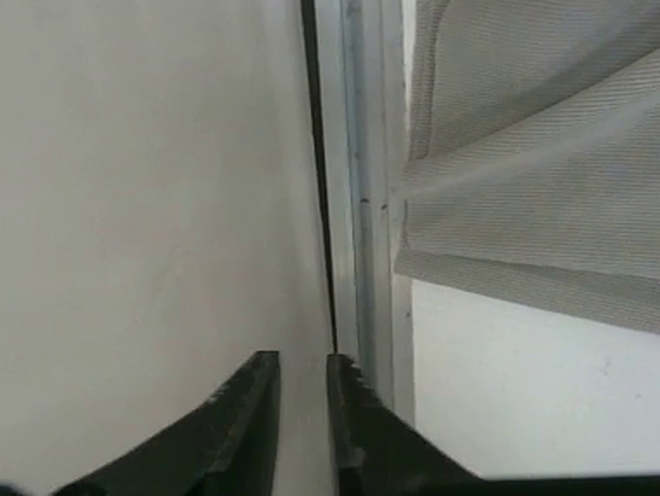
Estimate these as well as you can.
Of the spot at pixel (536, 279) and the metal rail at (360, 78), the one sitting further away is the metal rail at (360, 78).
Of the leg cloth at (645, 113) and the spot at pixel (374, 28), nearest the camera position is the leg cloth at (645, 113).
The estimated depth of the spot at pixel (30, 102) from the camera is 6.4 inches.
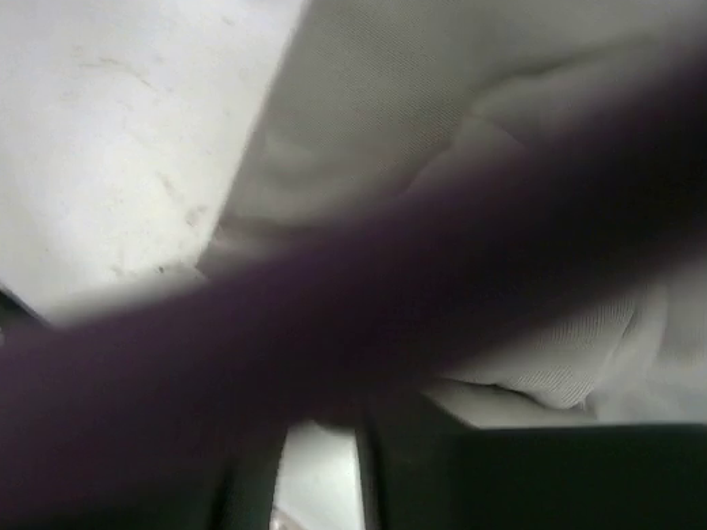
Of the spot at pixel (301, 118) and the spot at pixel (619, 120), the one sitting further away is the spot at pixel (301, 118).
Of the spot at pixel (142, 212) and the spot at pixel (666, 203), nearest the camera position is the spot at pixel (666, 203).
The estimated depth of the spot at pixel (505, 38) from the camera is 7.9 inches.
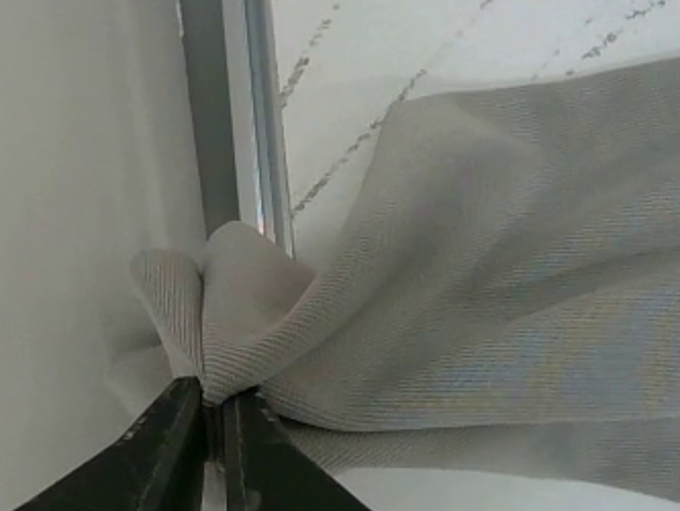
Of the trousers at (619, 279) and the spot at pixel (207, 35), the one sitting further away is the spot at pixel (207, 35).
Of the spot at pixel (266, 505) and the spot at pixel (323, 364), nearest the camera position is the spot at pixel (266, 505).
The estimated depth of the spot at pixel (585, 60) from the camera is 8.6 inches.
